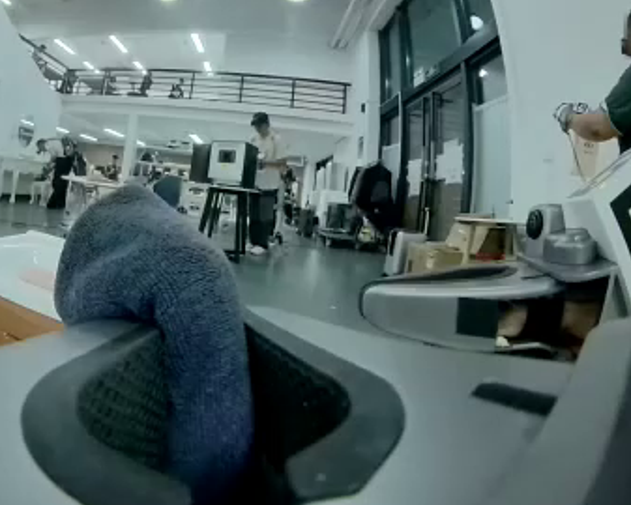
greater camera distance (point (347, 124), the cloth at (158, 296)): point (347, 124)
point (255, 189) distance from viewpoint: 301 cm
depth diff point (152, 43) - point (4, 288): 403 cm
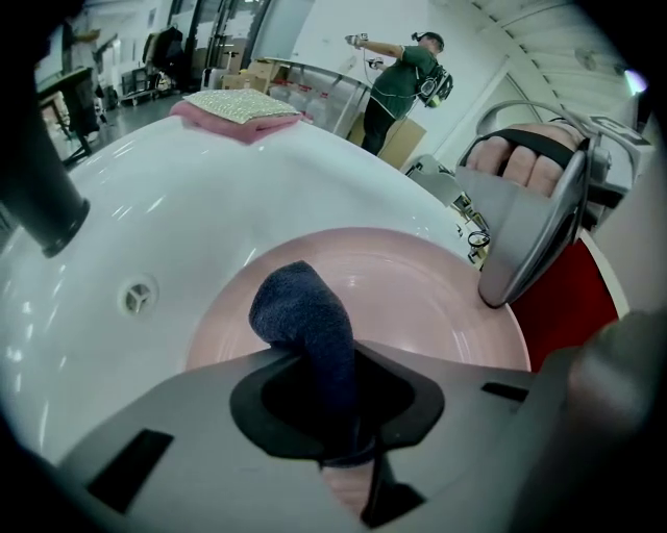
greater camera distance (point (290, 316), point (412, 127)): point (412, 127)
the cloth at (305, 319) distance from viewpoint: 10 cm
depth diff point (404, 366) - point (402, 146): -166 cm
